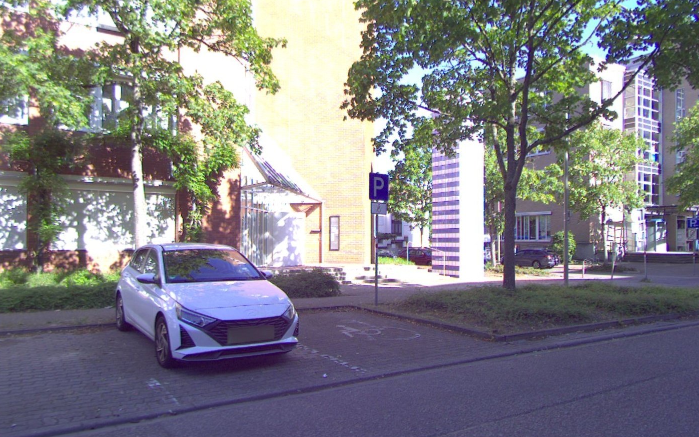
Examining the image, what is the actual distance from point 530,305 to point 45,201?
1310cm

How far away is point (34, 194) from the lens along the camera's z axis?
538 inches

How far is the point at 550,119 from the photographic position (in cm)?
1296

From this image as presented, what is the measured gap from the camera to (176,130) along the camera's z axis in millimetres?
16238

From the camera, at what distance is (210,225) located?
57.3ft

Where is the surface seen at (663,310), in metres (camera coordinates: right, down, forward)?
(6.82, 1.94, 11.46)

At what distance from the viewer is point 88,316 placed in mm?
8298

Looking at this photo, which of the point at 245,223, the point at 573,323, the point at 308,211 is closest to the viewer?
the point at 573,323

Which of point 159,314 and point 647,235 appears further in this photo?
point 647,235

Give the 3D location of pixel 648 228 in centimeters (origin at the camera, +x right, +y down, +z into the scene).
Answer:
(2634, 89, 4654)

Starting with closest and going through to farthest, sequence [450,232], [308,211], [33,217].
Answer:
[33,217] → [450,232] → [308,211]

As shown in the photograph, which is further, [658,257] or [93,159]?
[658,257]

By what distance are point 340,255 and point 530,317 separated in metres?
15.7

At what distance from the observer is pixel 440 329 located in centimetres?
857

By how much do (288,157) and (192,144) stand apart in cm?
955

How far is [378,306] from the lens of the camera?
10.6 meters

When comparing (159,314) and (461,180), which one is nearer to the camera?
(159,314)

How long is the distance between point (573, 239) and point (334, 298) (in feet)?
125

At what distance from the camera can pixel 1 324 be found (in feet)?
24.2

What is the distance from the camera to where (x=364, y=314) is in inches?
391

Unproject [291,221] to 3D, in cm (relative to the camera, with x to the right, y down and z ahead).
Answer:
(-259, 13, 2184)

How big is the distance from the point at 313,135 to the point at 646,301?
16.9 m

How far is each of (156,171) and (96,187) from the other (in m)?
2.01
